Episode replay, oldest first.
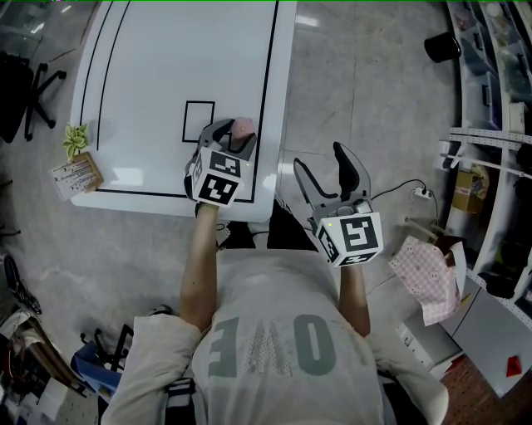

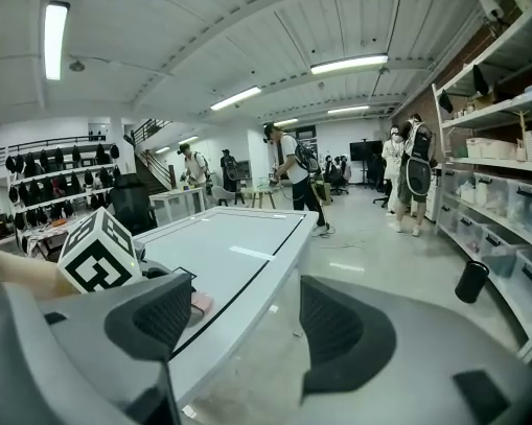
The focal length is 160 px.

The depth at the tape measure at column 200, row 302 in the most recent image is 0.23 m.
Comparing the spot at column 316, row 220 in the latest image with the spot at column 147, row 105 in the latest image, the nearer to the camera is the spot at column 316, row 220 in the latest image.
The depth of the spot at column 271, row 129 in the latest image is 1.95 m.
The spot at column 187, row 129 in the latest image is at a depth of 4.03 m.
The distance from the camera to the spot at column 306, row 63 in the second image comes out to 2.19 m.
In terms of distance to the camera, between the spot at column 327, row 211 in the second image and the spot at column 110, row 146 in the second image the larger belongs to the spot at column 327, row 211 in the second image.
